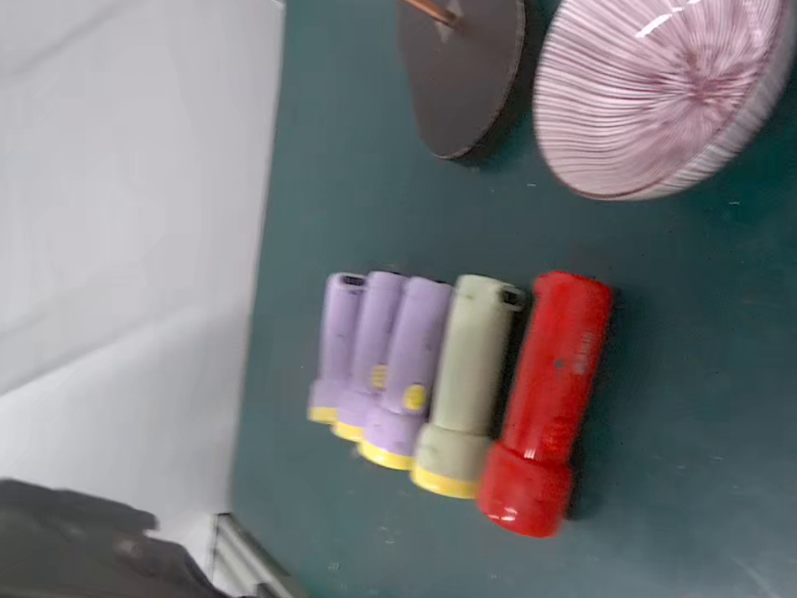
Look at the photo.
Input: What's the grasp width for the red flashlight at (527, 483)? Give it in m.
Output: 0.036
